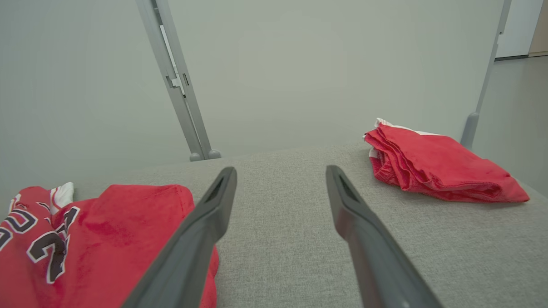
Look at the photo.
Q1. Could you check which is nearer to the camera, point (509,208) or point (172,113)?
A1. point (509,208)

Q2. Would you say point (306,254) lies more than 14 centimeters from where the camera is? Answer yes or no.
A2. Yes

Q3. In this image, which is closer: point (145,163) or point (155,189)?
A3. point (155,189)

Q4. Range to point (510,261)? (in cm) Number only.
A4. 18.9

Q5. Estimate the distance that separates point (306,254) and point (145,163). (in cm) Number only.
A5. 74.8

Q6. Could you tell me how far apart point (155,189) and point (172,113) really are? (in cm) Number only.
A6. 51.1

Q7. Give me the range from the camera to point (319,216). (in cm) Number only.
A7. 26.4

